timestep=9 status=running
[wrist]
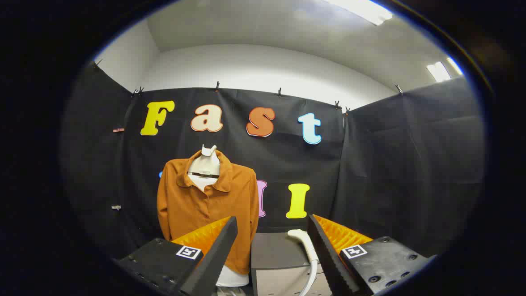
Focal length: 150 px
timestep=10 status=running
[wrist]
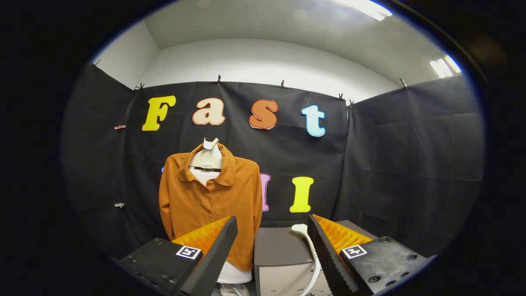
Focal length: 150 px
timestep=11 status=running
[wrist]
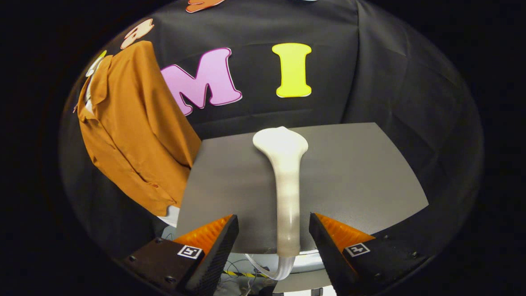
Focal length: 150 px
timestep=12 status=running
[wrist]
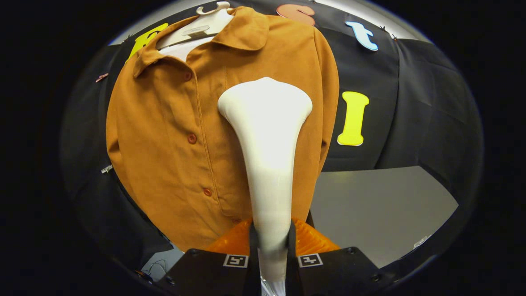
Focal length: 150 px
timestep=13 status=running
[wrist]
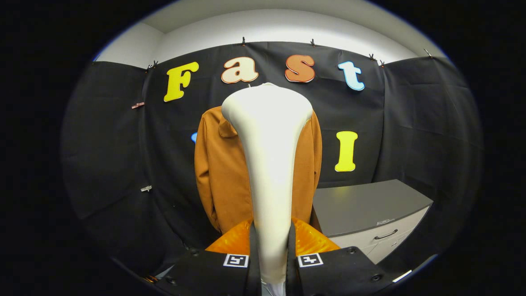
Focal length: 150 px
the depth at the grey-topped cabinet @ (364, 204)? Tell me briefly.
Depth: 39.7cm.
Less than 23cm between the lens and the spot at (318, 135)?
no
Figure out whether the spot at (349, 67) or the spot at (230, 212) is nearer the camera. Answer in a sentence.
Pretty sure it's the spot at (230, 212).
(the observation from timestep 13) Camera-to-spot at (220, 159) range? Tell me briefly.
Somewhere near 44.7cm.
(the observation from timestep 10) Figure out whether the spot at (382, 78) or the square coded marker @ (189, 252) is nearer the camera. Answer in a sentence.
The square coded marker @ (189, 252) is in front.
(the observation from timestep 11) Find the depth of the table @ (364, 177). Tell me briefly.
22.2cm, roughly.
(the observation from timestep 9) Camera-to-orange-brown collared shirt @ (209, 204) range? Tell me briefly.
Depth: 49.5cm.
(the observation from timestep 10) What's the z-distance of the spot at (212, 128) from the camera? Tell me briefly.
Estimated at 95.4cm.
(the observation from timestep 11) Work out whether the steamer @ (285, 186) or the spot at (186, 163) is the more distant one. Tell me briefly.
The spot at (186, 163).
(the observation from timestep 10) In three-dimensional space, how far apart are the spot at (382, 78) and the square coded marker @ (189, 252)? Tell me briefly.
About 282.7cm.
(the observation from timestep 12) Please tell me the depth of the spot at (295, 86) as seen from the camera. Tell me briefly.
16.3cm, roughly.
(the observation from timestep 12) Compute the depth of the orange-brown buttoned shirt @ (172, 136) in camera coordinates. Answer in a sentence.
I'd estimate 17.4cm.
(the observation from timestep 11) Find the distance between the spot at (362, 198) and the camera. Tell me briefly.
19.5cm.
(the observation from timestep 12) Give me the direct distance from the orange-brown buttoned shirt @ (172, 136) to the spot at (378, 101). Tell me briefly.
Around 92.8cm.
